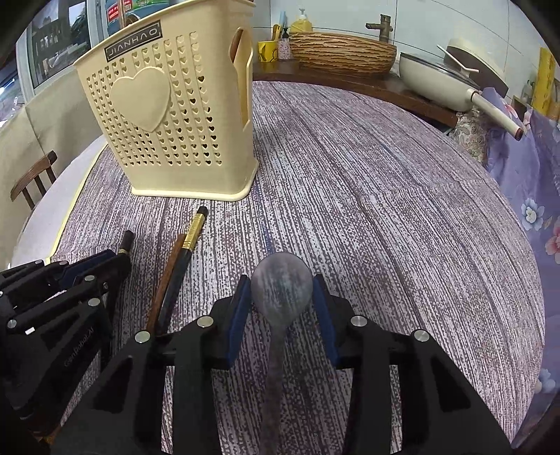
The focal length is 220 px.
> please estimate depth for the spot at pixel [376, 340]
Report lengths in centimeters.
Around 6.4 cm
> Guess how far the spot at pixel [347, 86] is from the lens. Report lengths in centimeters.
Around 49.0 cm
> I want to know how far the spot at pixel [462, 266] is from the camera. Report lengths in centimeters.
Around 12.9 cm
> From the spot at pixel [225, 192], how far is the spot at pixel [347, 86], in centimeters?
Around 53.6 cm
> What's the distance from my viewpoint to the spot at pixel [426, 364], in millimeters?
Around 48 mm
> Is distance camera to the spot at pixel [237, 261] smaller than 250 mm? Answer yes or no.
Yes
